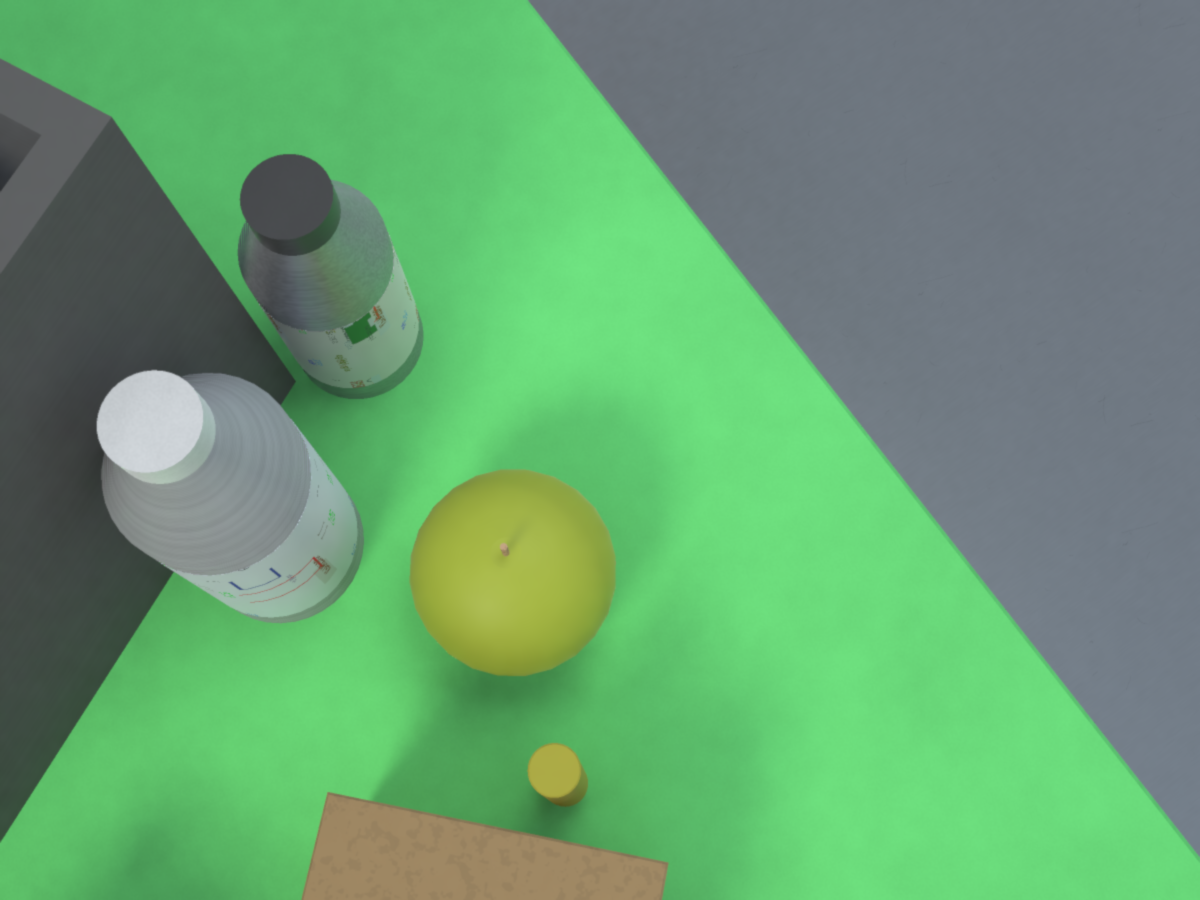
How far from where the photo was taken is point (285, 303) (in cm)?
49.8

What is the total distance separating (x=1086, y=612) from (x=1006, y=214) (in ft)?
1.33

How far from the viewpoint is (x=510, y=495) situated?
0.51 meters

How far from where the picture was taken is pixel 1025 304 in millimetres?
1448

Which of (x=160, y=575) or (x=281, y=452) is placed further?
(x=160, y=575)

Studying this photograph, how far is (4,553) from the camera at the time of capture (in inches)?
17.41

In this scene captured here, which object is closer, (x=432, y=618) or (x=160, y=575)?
(x=432, y=618)

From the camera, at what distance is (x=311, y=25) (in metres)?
0.64

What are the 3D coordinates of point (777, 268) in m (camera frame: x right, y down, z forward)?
(0.177, -0.181, 1.463)

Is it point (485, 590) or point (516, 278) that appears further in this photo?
point (516, 278)

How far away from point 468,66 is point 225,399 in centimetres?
24.3

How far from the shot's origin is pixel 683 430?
585mm

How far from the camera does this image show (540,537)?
50.5cm

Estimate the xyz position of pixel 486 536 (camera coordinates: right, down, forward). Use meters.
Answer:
(-0.039, 0.030, 0.505)

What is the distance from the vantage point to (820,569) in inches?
22.39

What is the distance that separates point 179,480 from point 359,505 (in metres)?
0.15

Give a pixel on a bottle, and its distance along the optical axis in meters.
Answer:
(227,493), 0.439 meters
